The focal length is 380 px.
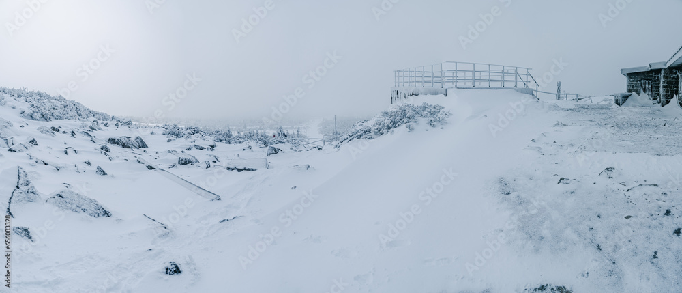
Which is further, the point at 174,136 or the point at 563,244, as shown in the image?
the point at 174,136

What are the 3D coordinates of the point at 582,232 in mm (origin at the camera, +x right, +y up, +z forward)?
(3590, -1276, 5676)

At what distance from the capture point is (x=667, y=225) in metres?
5.37

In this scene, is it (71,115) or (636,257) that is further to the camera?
(71,115)

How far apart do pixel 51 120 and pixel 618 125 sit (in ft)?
61.9

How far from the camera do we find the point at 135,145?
44.4 ft

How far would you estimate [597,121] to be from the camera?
11742 millimetres

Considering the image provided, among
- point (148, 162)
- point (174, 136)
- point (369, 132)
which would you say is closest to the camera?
point (148, 162)

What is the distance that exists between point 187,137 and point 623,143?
15.3 m

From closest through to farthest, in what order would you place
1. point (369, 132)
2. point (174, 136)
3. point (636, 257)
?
point (636, 257) < point (369, 132) < point (174, 136)

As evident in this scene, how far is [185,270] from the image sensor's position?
6.25m

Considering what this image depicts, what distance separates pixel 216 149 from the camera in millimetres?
15086

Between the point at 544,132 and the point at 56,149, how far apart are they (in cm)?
1286

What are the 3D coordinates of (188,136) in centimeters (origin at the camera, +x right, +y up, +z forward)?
(-670, 42, 1681)

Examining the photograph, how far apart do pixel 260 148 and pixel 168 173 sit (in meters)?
5.21

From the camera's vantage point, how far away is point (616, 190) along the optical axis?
6285mm

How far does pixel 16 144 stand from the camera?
914cm

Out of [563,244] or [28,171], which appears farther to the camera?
[28,171]

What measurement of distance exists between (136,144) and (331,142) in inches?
287

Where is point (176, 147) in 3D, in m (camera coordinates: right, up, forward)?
(-6.17, -0.05, 14.39)

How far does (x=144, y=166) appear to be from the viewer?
1091 centimetres

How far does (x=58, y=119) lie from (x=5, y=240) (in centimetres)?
1160

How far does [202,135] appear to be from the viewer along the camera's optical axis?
17.8 meters
